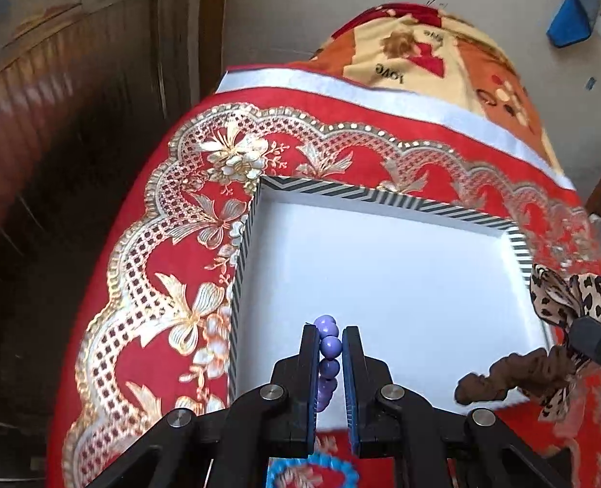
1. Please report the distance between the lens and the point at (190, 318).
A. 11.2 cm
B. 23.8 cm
B
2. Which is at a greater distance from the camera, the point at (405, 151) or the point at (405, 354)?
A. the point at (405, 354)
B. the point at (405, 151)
B
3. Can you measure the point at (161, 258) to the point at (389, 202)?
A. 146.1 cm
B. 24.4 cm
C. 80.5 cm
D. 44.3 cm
B
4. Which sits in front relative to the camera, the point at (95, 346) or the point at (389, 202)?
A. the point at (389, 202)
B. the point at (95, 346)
B
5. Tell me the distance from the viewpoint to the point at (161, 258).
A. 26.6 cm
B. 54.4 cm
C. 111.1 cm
A
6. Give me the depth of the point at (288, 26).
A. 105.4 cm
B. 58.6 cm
B
